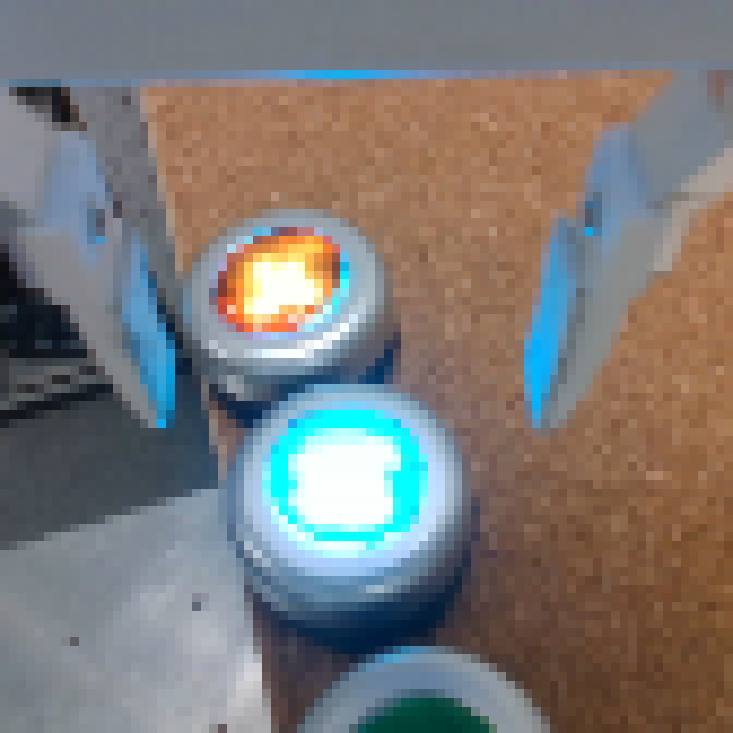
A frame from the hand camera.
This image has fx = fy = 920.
From the viewpoint of this photo, the surface at <91, 580> is 696 mm away.
Seen from the camera, the surface at <711, 397> lies at a depth of 290 mm.
Seen from the camera, the surface at <327, 231> lies at a depth of 292 mm.
Seen from the camera, the surface at <135, 431> lies at a depth of 1571 mm.
The 3D distance between the surface at <196, 632> and the surface at <239, 536> comes to 458 mm.
The surface at <196, 632> has a depth from the camera of 667 mm.
Of the surface at <109, 397> and the surface at <239, 536>, the one with the larger depth is the surface at <109, 397>.
A string stretched from the surface at <91, 580> to the surface at <135, 431> would measure 899 mm.
